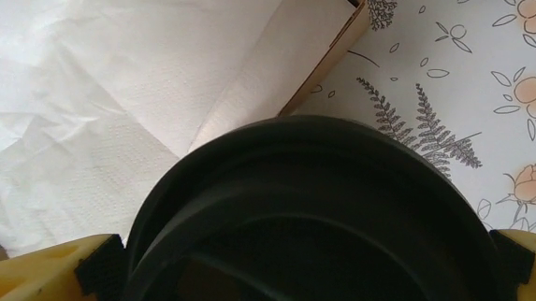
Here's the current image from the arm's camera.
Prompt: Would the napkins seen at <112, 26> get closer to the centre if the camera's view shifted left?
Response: Yes

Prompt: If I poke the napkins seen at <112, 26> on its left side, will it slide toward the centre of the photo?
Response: Yes

